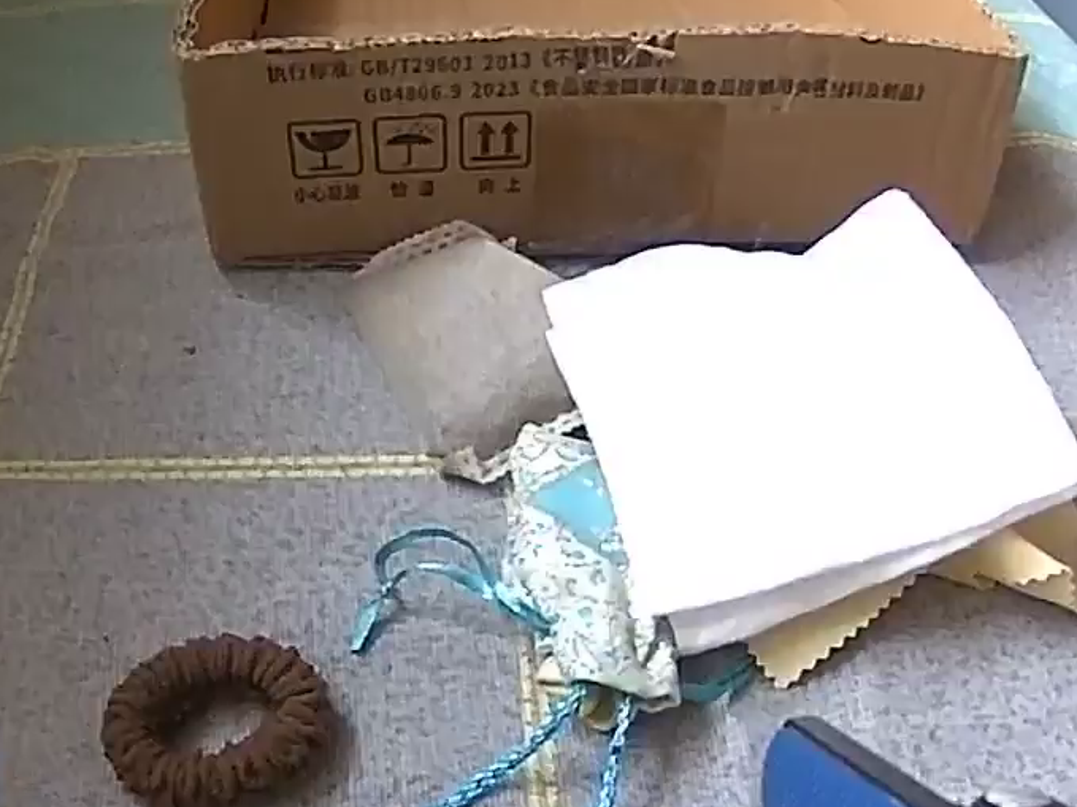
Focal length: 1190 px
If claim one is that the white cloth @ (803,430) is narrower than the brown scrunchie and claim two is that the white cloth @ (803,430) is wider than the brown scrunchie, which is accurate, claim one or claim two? Claim two.
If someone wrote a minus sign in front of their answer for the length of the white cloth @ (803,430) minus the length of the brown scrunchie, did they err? Yes.
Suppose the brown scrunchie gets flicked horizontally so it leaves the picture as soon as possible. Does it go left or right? Left.
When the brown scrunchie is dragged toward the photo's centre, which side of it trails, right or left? Left.
